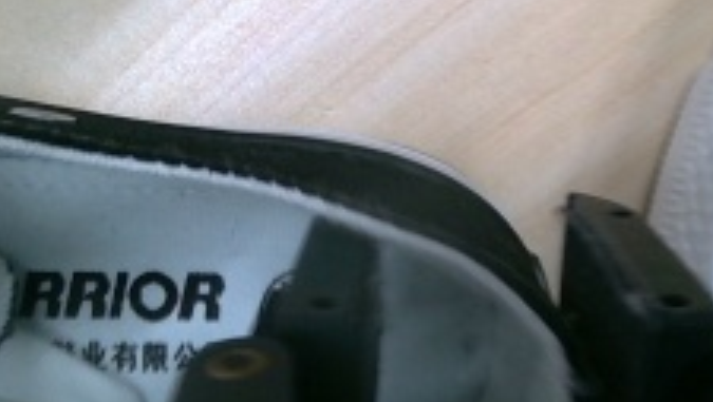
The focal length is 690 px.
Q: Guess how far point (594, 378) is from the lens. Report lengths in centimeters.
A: 8.5
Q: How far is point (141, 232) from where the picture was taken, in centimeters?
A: 13.8
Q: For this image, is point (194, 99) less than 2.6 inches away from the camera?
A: nope
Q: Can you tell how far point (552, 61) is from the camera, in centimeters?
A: 14.4
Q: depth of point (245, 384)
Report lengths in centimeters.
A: 6.9
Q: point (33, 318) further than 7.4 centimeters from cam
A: yep
